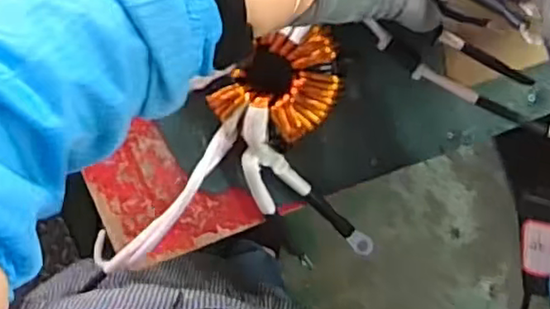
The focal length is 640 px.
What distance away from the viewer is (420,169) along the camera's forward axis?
1.346 m

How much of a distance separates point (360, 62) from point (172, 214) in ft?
0.695

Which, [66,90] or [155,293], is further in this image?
[155,293]

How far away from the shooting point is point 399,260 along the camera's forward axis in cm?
139.6

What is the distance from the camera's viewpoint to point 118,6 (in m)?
0.305

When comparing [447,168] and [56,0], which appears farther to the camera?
[447,168]

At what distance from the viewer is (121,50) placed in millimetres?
304

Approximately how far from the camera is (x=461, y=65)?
0.525 meters

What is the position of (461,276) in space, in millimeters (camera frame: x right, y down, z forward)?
(389, 255, 1350)

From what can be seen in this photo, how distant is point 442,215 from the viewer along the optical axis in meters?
1.352

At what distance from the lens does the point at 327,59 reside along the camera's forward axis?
506 millimetres

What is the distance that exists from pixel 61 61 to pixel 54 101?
1.8cm

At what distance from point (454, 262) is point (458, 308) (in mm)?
100

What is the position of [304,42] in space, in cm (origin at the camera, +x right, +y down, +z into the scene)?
(2.2, -8.7, 50.2)

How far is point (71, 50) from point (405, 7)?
243mm

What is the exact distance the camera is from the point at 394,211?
54.62 inches

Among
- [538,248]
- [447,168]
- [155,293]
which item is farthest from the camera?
[447,168]

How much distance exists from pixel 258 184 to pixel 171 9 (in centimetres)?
26.1

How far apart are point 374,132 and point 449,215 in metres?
0.831

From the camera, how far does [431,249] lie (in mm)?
1367

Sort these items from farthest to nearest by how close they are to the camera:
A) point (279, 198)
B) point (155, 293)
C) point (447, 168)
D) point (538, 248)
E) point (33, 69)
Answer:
point (447, 168) → point (279, 198) → point (155, 293) → point (538, 248) → point (33, 69)

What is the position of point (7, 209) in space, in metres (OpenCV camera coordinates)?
(-0.109, 0.022, 0.254)

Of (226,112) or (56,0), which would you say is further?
(226,112)
